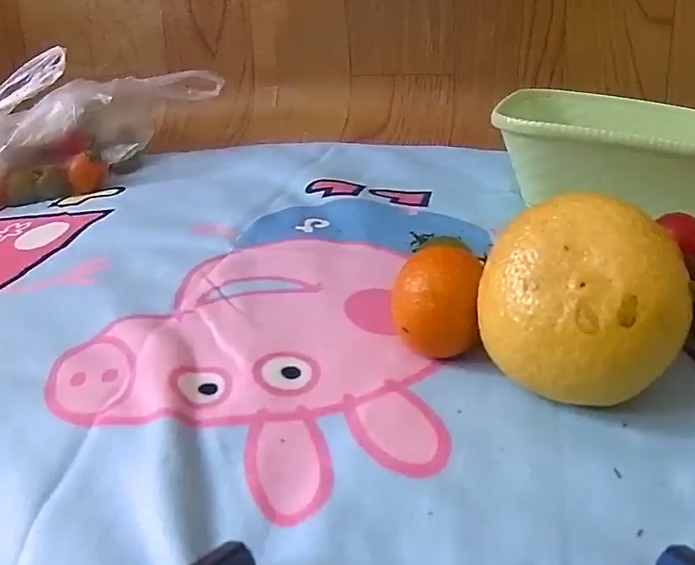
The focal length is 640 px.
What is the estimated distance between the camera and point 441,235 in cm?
31.8

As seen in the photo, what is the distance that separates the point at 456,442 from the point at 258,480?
0.060 m

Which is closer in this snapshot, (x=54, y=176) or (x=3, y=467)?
(x=3, y=467)

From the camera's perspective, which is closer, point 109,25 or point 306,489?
point 306,489

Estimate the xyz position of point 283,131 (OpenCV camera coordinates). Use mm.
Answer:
(-59, -135, 553)

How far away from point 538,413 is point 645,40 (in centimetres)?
41.5

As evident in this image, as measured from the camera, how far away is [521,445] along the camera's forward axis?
179 mm

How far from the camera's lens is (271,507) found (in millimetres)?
168

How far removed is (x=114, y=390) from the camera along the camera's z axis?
223mm

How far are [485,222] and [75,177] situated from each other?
12.79 inches

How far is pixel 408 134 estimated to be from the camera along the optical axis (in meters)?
0.530

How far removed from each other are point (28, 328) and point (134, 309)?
5.7 cm

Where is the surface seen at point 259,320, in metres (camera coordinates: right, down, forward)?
(-0.036, 0.015, 0.259)

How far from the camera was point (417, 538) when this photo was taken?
153 mm

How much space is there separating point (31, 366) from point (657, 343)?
240 millimetres

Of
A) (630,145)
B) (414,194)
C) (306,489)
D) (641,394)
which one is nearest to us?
(306,489)

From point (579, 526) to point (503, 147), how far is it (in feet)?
1.346

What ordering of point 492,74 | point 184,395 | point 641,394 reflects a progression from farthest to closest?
point 492,74
point 184,395
point 641,394

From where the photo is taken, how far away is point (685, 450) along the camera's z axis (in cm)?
16.8

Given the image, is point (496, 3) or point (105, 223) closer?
point (105, 223)

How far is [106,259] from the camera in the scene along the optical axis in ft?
1.101

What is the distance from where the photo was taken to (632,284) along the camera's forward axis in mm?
170

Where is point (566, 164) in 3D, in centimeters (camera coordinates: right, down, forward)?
(11.3, -6.5, 32.0)
